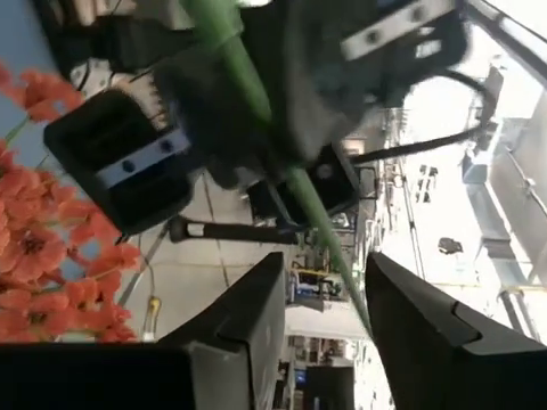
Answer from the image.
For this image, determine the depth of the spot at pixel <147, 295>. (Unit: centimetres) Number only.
266.2
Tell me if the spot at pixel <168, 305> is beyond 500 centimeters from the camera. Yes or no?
No.
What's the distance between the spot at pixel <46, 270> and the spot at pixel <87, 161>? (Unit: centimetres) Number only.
9.6
